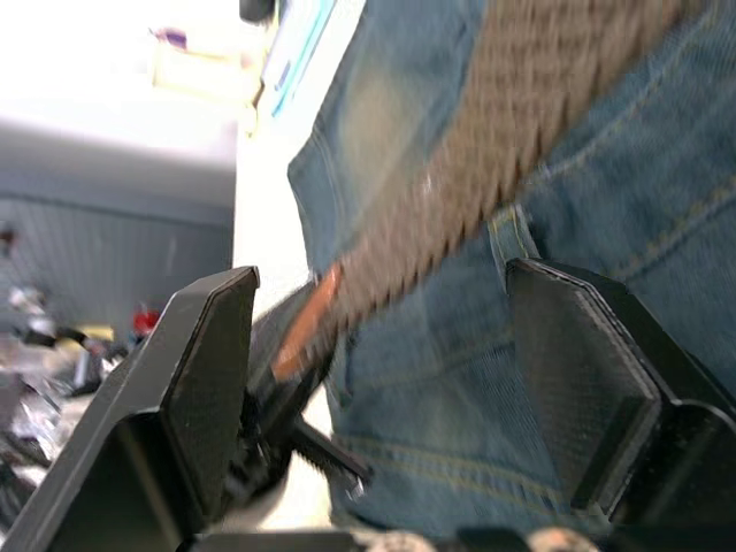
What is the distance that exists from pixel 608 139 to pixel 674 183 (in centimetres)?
3.0

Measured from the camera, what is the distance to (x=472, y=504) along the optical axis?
18.9 cm

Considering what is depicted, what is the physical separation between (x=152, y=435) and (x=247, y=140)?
0.88 meters

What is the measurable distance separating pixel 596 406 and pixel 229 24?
2.541ft

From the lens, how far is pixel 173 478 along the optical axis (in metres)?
0.06

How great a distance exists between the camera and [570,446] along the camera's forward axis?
2.91 inches

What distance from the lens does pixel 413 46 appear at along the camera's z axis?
0.962 ft

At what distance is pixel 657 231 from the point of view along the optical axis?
0.13m

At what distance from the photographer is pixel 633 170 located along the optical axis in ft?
0.46

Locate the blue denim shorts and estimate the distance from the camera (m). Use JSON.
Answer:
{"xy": [598, 220], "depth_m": 0.148}

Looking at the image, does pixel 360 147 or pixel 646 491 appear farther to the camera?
pixel 360 147

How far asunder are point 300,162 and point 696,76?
457 millimetres

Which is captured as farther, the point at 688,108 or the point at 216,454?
the point at 688,108

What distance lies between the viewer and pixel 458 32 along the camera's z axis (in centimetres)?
24.2

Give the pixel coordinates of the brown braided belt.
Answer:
(506, 137)

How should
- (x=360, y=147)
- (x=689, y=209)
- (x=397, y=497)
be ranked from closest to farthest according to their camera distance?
1. (x=689, y=209)
2. (x=397, y=497)
3. (x=360, y=147)

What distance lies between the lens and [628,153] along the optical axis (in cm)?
14.1

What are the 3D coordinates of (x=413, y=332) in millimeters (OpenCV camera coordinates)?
(26, 33, 250)

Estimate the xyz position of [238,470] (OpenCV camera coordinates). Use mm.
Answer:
(-48, 74, 167)
